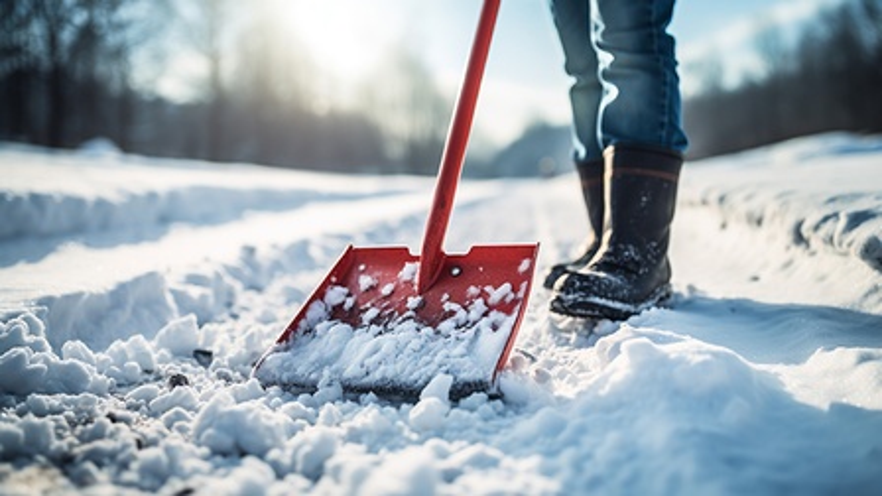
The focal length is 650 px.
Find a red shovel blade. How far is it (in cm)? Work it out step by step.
Position in the image: (406, 323)
Edges: (258, 361), (528, 294)
Apparent size = sqrt((528 - 258)^2 + (361 - 294)^2) = 278 px
Physical size ≈ 42.9 cm
Distance from the camera = focal length * physical size / apparent size = 650 * 42.9 / 278 = 100.3 cm
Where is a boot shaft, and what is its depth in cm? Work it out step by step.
Position in the image: (638, 203)
Edges: (634, 266), (644, 148)
Apparent size = sqrt((644 - 634)^2 + (266 - 148)^2) = 118 px
Physical size ≈ 21.4 cm
Distance from the camera = focal length * physical size / apparent size = 650 * 21.4 / 118 = 117.9 cm
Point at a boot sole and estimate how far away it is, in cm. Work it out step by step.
Position in the image: (609, 306)
Edges: (552, 310), (670, 298)
Apparent size = sqrt((670 - 552)^2 + (310 - 298)^2) = 119 px
Physical size ≈ 20.1 cm
Distance from the camera = focal length * physical size / apparent size = 650 * 20.1 / 119 = 109.8 cm
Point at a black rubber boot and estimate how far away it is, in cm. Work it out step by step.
Position in the image: (629, 239)
Edges: (601, 317), (658, 150)
Apparent size = sqrt((658 - 601)^2 + (317 - 150)^2) = 176 px
Physical size ≈ 31.9 cm
Distance from the camera = focal length * physical size / apparent size = 650 * 31.9 / 176 = 117.8 cm
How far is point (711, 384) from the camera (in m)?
0.76
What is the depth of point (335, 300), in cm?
111.2
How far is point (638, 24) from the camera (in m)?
1.16
